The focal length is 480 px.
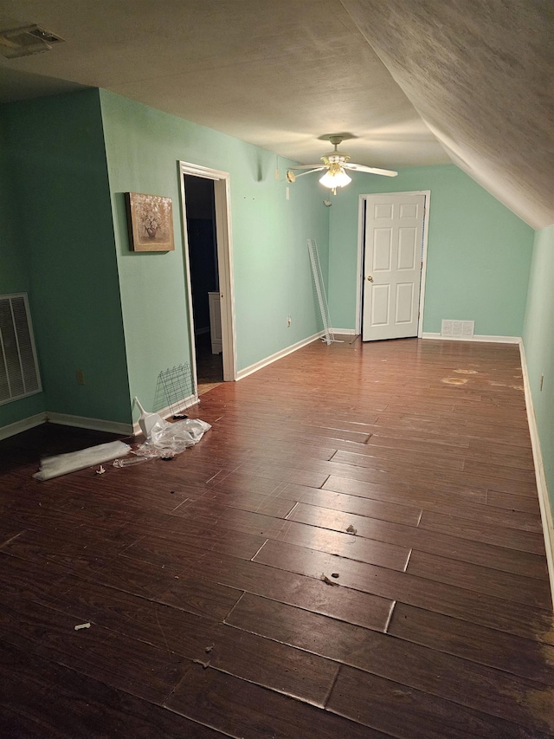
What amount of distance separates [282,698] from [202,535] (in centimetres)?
97

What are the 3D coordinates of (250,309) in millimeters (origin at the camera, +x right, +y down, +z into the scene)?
(-282, -638, 5164)

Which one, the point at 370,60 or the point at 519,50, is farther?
the point at 370,60

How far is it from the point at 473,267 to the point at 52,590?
627 centimetres

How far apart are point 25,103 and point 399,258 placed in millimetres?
4886

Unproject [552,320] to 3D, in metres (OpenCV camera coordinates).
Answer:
(1.73, -0.31, 3.04)

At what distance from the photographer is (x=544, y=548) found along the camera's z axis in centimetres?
220

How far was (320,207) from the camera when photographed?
271 inches

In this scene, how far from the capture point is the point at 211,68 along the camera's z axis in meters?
2.73

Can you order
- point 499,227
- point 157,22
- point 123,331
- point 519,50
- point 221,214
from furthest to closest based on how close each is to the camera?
point 499,227 → point 221,214 → point 123,331 → point 157,22 → point 519,50

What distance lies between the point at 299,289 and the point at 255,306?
129 cm

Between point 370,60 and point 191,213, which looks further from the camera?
point 191,213

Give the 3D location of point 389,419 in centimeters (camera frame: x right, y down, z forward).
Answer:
(90, 40, 386)

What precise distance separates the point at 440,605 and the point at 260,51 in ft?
8.91

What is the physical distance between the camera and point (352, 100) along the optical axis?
3369 mm

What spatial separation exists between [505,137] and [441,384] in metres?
3.14

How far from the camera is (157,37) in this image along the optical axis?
231 centimetres

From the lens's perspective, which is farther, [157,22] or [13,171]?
[13,171]

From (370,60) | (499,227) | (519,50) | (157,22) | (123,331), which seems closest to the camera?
(519,50)

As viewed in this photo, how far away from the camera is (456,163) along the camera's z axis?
5.66 meters

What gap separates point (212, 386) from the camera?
4.85m

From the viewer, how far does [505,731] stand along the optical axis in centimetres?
138

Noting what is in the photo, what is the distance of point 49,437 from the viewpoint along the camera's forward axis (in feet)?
12.0
